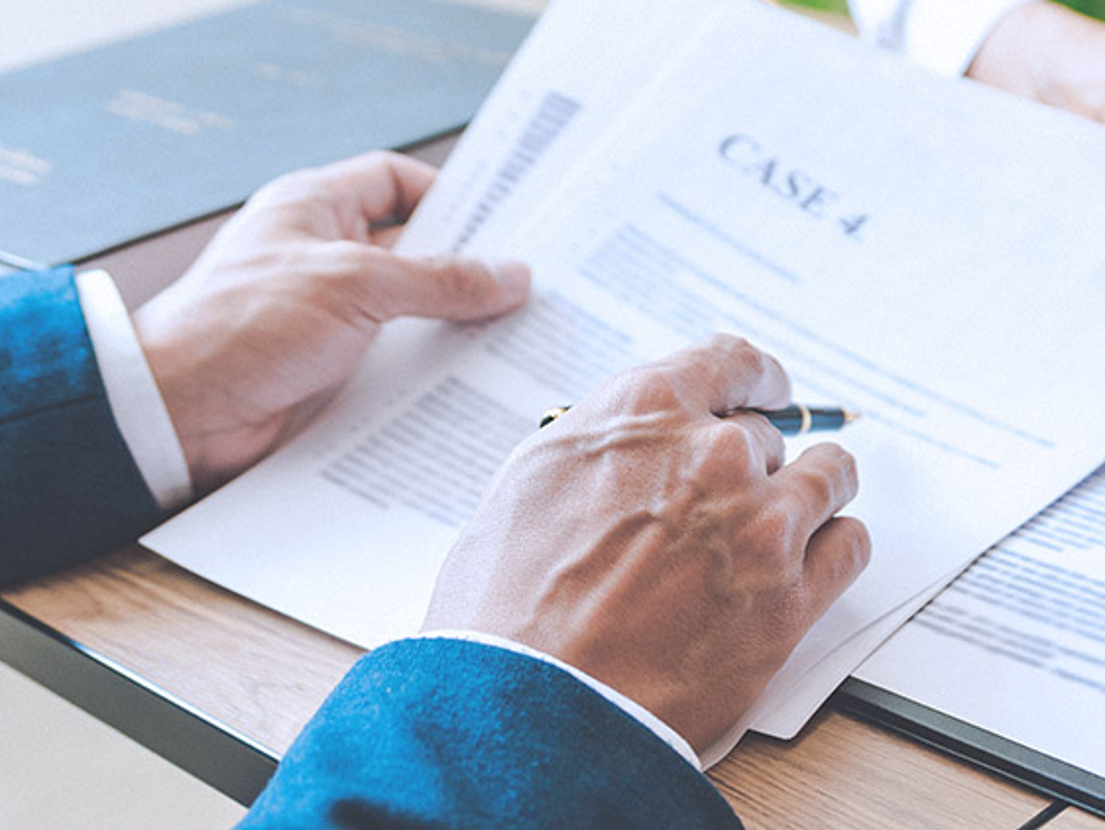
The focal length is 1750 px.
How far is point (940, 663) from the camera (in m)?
0.541
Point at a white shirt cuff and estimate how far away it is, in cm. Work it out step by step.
Location: (586, 681)
Edges: (419, 634), (700, 760)
Apparent span = sqrt((700 - 419)^2 + (760 - 634)^2) = 308 px
True span: about 8.8 cm
Depth = focal length * true span / apparent span = 1750 * 8.8 / 308 = 50.0 cm
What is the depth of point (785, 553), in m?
0.542
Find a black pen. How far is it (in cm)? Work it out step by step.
Location: (779, 419)
Edges: (543, 415), (858, 415)
Apparent span = 858 - 543 = 315 px
True span: about 11.1 cm
Depth = focal length * true span / apparent span = 1750 * 11.1 / 315 = 61.7 cm
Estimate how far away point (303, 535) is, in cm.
61.8
